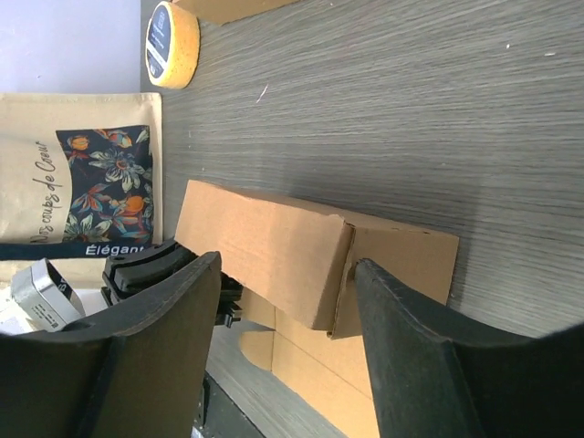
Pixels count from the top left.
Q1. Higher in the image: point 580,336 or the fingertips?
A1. The fingertips are higher in the image.

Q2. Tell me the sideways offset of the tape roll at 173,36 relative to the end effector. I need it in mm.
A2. Around 151 mm to the left.

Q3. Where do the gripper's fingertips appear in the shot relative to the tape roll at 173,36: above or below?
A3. In the shot, the gripper's fingertips are below the tape roll at 173,36.

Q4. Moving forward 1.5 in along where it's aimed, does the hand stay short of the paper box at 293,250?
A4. no

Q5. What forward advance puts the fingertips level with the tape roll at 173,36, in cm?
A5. Looks like 38 cm.

